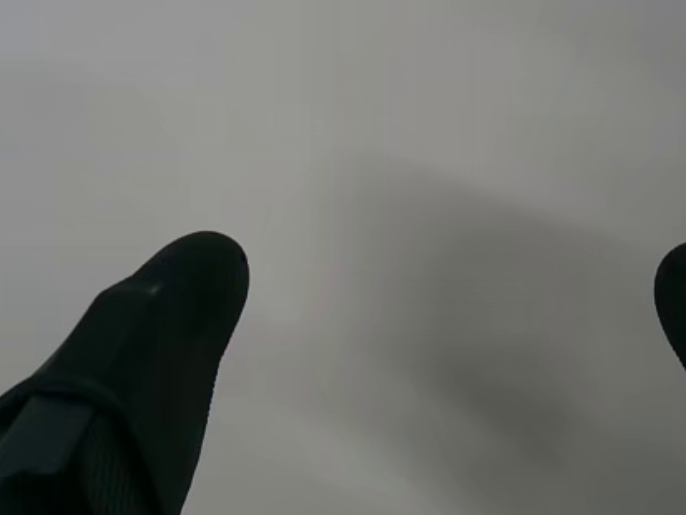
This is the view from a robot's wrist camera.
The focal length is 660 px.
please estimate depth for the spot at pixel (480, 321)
116 mm

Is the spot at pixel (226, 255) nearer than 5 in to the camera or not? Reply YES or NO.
YES

